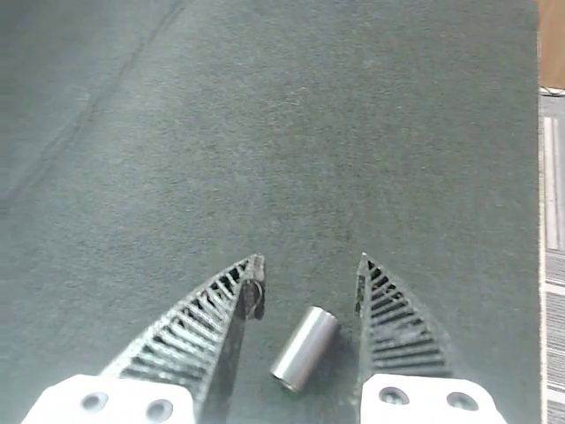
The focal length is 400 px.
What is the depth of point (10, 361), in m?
0.185
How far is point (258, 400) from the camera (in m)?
0.169
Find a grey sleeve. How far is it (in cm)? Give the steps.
Location: (306, 347)
Edges: (283, 384), (328, 312)
Apparent size = sqrt((328 - 283)^2 + (384 - 312)^2) = 85 px
Real size: about 3.4 cm
Distance from the camera = focal length * real size / apparent size = 400 * 3.4 / 85 = 16.0 cm
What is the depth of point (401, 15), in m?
0.316
